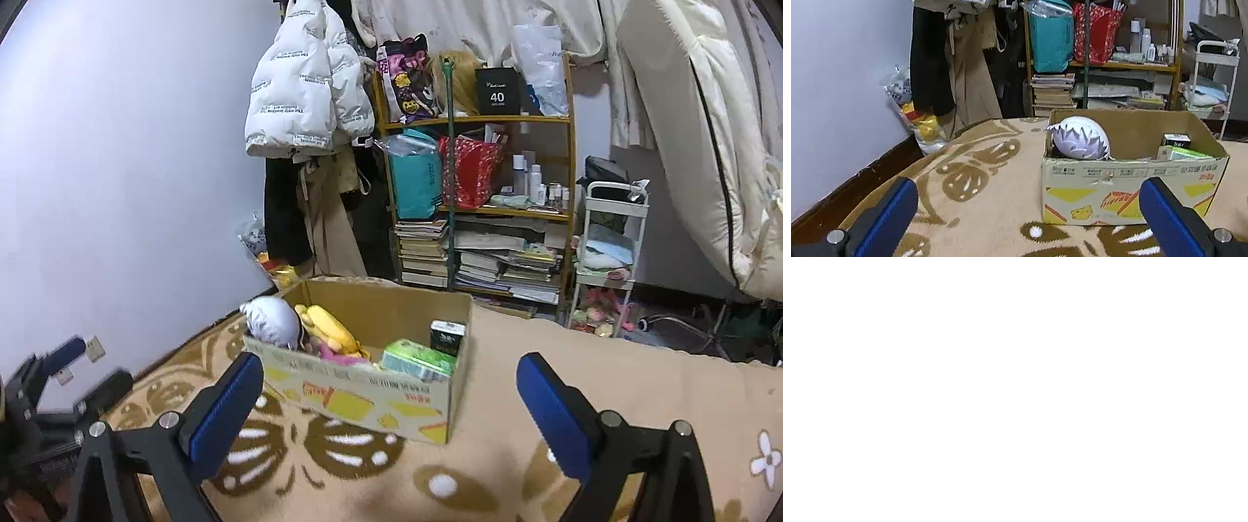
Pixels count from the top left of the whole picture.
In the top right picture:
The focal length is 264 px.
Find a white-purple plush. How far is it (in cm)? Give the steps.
Position in the image: (1080, 139)
Endpoints: (1051, 137), (1107, 137)
Span in pixels = 1107 − 1051 = 56 px
Real span ≈ 6.2 cm
Depth = focal length × real span ÷ span in pixels = 264 × 6.2 ÷ 56 = 29.2 cm
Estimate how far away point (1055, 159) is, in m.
0.284
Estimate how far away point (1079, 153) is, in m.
0.271
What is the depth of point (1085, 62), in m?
1.039
